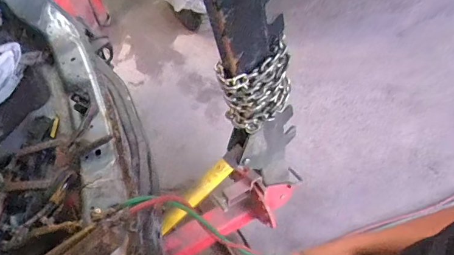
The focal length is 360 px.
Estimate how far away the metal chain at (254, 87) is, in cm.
103.4
